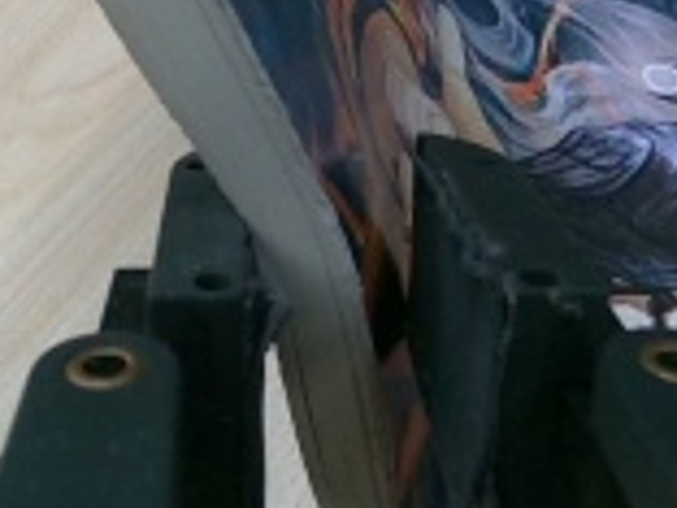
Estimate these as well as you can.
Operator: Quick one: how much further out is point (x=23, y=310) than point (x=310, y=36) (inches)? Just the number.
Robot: 3.8
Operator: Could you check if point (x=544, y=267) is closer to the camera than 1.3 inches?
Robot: No.
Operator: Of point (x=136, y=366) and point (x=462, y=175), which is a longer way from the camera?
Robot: point (x=462, y=175)
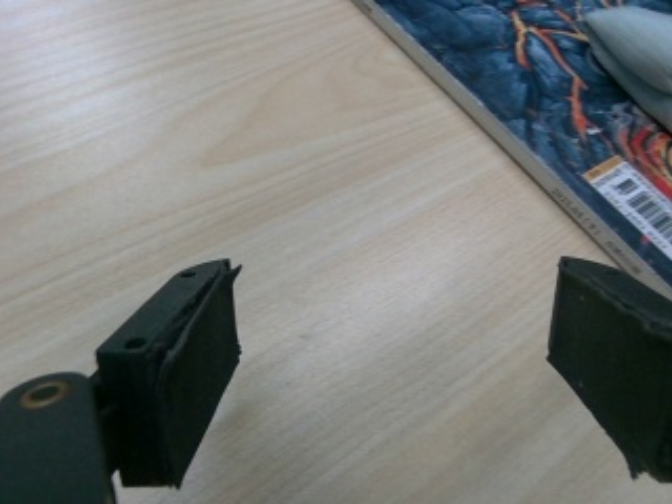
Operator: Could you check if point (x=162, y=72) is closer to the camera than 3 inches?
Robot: No.
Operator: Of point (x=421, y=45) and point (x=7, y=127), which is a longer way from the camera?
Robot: point (x=421, y=45)
